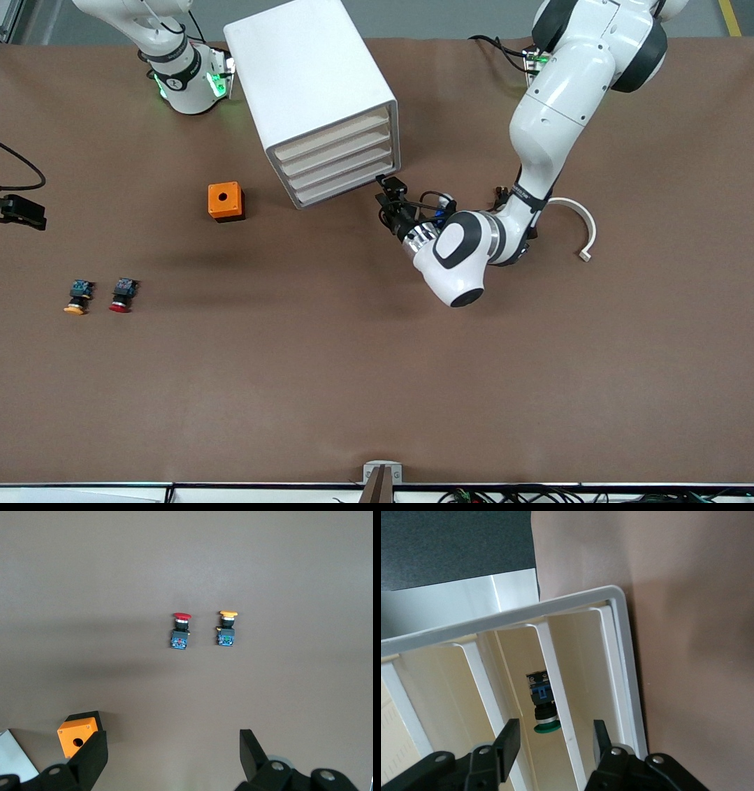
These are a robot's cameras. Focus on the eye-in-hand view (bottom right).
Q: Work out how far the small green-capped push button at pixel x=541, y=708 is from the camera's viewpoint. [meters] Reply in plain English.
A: About 0.295 m.
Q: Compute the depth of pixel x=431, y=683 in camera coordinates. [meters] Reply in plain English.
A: Estimated at 0.242 m.
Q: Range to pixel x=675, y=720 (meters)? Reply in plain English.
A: Its depth is about 0.212 m.
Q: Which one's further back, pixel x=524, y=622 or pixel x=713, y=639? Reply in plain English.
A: Pixel x=524, y=622 is more distant.
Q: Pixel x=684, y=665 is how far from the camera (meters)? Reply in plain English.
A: Approximately 0.183 m.
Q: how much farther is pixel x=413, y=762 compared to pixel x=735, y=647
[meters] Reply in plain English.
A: It's 0.148 m deeper.
